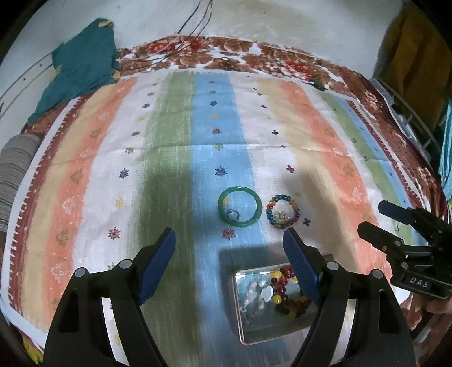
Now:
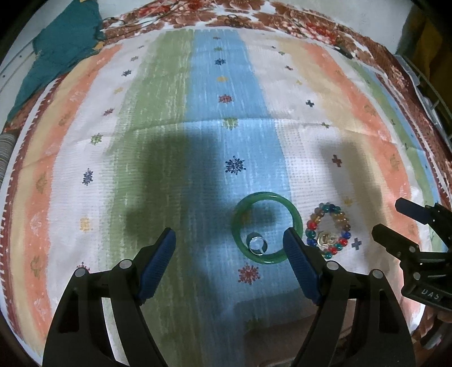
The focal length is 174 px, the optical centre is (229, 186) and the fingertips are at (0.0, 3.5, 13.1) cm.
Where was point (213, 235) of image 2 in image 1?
[206, 209]
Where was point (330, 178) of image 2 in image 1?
[284, 179]
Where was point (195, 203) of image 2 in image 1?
[196, 191]
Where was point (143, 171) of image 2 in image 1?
[164, 171]
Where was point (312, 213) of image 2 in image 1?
[270, 199]
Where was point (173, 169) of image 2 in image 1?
[183, 172]
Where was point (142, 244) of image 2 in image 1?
[162, 212]
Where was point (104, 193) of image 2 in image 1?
[137, 184]
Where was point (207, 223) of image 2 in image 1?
[202, 202]
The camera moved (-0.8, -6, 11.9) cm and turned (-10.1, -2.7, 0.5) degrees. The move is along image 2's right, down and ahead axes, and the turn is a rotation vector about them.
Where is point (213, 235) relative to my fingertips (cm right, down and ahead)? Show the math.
Same point in image 1: (206, 209)
Lens distortion: small
Without the rotation = (206, 209) rotated by (10.1, 2.7, -0.5) degrees = (215, 178)
Shift in y = 178 - 235 = -57 px
Pixels from centre = 178 - 186 = -8 px
Depth = (focal length * move down - pixels from centre * move ahead) / shift = (174 * (-6) - (-8) * 11.9) / (-57) = (-1044 - (-95.2)) / (-57) = -948.8 / (-57) = 16.6 cm
Right of the camera = (x - centre x) * depth / focal length = (213 - 229) * 16.6 / 174 = -1.5 cm
Down from the camera = (y - centre y) * depth / focal length = (235 - 186) * 16.6 / 174 = 4.7 cm
Offset = (right, down, depth) - fingertips = (-1.5, 4.7, 16.6) - (0.0, 3.5, 13.1) = (-1.5, 1.2, 3.5) cm
Between the fingers? no
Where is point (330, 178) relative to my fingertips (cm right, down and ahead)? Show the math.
Same point in image 1: (284, 179)
Lens distortion: too large to triangulate
Depth by eye: about 19.5 cm
Right of the camera: about 12.9 cm
Down from the camera: about -1.0 cm
Offset = (right, down, depth) - fingertips = (12.9, -1.0, 19.5) - (0.0, 3.5, 13.1) = (12.9, -4.5, 6.4) cm
Between the fingers? no
